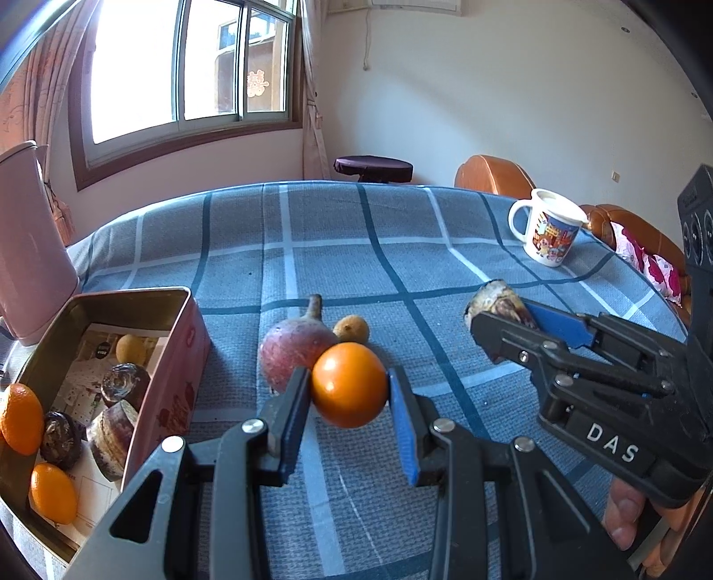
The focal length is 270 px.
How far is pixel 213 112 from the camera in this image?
1142 mm

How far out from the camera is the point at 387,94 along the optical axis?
70.71 inches

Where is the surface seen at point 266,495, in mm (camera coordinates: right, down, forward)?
(-43, 99, 112)

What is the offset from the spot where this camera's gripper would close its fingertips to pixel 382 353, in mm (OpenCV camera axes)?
(25, 0, 65)

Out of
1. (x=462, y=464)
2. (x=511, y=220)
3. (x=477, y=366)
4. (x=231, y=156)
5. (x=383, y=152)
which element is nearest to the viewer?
(x=462, y=464)

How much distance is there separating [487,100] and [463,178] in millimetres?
916

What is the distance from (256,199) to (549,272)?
42.1 cm

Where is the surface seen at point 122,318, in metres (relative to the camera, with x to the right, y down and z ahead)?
(-0.197, 0.012, 0.177)

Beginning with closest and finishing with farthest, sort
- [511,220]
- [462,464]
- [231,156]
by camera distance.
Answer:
[462,464]
[511,220]
[231,156]

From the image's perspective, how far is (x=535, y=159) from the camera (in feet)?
5.58

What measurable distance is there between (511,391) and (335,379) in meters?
0.14

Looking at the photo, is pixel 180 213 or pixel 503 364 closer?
pixel 503 364

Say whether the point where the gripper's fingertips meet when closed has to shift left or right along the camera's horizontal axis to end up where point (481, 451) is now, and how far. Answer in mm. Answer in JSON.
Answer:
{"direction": "right", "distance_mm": 41}

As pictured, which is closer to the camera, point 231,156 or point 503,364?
point 503,364

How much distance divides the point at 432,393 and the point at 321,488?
0.09 meters

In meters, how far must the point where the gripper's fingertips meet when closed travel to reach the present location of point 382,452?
0.05

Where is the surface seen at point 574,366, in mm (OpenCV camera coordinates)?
(82, 22, 72)

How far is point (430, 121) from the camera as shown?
1.84 metres

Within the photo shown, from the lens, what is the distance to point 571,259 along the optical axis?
1.108 feet

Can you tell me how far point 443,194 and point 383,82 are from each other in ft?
7.24

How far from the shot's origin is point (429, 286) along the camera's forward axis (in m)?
0.27

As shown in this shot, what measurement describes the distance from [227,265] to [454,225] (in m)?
0.30

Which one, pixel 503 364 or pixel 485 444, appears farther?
pixel 503 364

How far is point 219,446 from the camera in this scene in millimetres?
65

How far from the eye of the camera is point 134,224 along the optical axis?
0.902 feet

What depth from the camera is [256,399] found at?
0.16 metres

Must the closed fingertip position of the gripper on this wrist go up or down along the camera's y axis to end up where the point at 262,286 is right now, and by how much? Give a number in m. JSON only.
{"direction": "up", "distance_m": 0.053}
